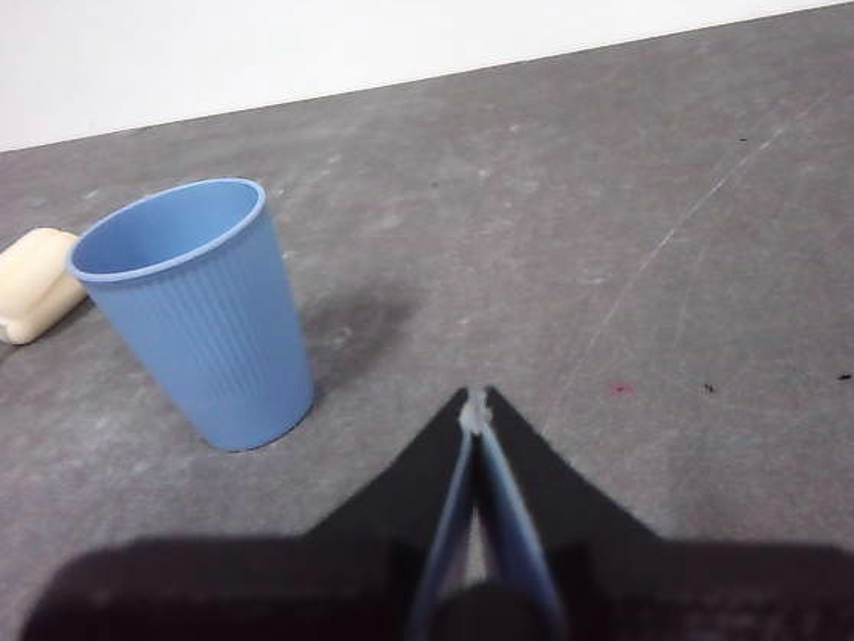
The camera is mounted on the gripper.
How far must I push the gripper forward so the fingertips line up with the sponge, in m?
0.293
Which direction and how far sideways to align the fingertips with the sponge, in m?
left: 0.282
